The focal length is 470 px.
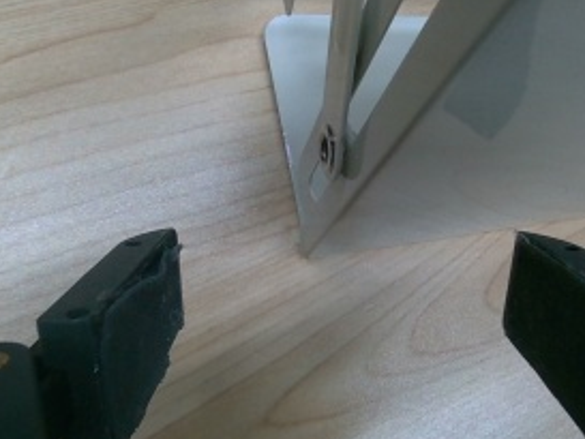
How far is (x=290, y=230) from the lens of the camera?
14.0 centimetres

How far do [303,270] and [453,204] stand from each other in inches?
1.82

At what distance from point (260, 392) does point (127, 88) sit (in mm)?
99

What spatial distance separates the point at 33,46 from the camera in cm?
14.3

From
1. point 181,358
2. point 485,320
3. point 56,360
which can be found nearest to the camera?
point 56,360

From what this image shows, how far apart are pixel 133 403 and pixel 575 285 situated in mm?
75

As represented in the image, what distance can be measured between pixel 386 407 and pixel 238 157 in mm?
85

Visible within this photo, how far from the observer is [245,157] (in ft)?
0.48

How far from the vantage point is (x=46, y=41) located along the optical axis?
145 mm

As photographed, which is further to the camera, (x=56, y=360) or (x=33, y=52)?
(x=33, y=52)

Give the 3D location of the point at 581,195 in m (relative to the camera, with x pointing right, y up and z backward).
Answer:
(0.084, 0.007, -0.133)

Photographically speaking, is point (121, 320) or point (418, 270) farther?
point (418, 270)

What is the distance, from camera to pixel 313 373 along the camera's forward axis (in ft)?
0.42

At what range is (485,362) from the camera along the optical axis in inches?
5.43

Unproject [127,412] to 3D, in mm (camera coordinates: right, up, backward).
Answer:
(-26, -30, -72)

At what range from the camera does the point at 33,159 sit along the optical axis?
5.20 inches

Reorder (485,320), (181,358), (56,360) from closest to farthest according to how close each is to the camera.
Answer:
(56,360) → (181,358) → (485,320)

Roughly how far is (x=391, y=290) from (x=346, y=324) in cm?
1.8

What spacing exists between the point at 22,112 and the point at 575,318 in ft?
0.48

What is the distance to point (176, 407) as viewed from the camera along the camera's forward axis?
4.66 inches

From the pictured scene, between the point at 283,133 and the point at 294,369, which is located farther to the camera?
the point at 283,133

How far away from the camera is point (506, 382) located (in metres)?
0.14

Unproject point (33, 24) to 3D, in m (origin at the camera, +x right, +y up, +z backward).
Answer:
(-0.080, 0.060, -0.146)
